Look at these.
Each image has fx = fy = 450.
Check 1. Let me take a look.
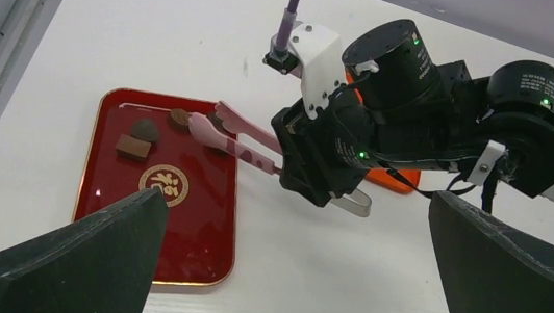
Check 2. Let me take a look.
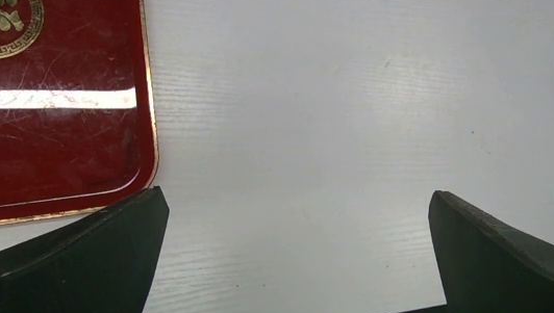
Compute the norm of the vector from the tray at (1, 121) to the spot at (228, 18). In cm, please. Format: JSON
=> {"result_cm": 14.8}
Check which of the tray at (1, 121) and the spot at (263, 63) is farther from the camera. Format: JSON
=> {"result": "spot at (263, 63)"}
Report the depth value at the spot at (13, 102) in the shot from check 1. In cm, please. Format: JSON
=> {"result_cm": 54.5}
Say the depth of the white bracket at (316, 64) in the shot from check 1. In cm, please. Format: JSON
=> {"result_cm": 36.8}
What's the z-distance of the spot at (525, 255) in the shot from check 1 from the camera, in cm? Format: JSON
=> {"result_cm": 8.5}
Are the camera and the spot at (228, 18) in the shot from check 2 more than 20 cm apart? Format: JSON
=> {"result": true}
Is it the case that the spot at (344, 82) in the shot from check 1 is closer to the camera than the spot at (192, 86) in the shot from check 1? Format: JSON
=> {"result": true}
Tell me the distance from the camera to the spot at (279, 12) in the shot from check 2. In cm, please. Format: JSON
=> {"result_cm": 31.8}
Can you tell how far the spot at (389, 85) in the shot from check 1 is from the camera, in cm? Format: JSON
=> {"result_cm": 30.4}
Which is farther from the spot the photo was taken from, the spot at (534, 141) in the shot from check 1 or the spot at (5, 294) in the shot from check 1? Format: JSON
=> {"result": "spot at (534, 141) in the shot from check 1"}
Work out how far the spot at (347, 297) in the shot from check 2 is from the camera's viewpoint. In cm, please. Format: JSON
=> {"result_cm": 33.1}
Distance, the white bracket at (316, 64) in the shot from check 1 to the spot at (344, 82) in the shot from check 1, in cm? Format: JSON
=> {"result_cm": 4.1}
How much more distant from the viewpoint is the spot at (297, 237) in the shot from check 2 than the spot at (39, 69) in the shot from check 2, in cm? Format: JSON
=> {"result_cm": 4.9}
